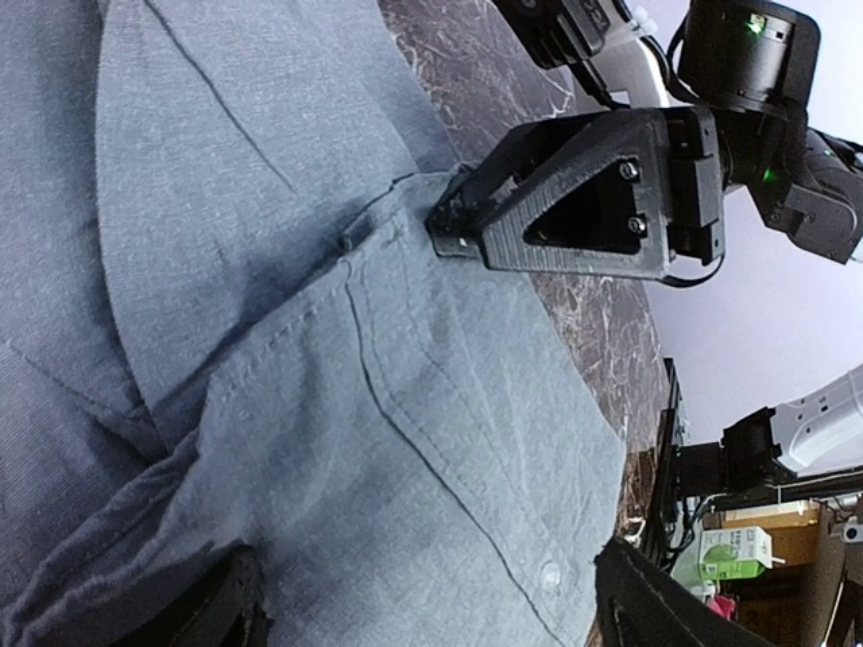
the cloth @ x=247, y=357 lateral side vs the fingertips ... Left.
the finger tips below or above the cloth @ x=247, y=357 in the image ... Below.
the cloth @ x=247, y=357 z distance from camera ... 104 mm.
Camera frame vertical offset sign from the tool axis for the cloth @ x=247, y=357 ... Up.
